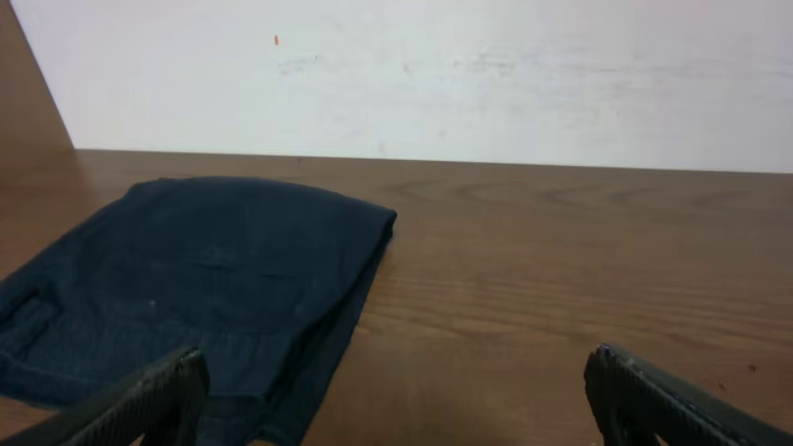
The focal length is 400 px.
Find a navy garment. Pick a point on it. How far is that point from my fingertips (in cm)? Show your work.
Where the fingertips would meet: at (396, 366), depth: about 9.5 cm
Navy garment: at (221, 265), depth: about 31.6 cm
Ahead = object depth - fingertip depth = 31.6 - 9.5 = 22.1 cm
Right of the fingertips: about -14.0 cm
Down from the fingertips: about -0.1 cm
Straight-line distance = sqrt(ahead^2 + right^2 + down^2) = sqrt(22.1^2 + (-14.0)^2 + (-0.1)^2) = 26.2 cm
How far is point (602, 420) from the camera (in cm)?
8.9
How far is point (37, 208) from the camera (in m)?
0.47
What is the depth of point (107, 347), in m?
0.26
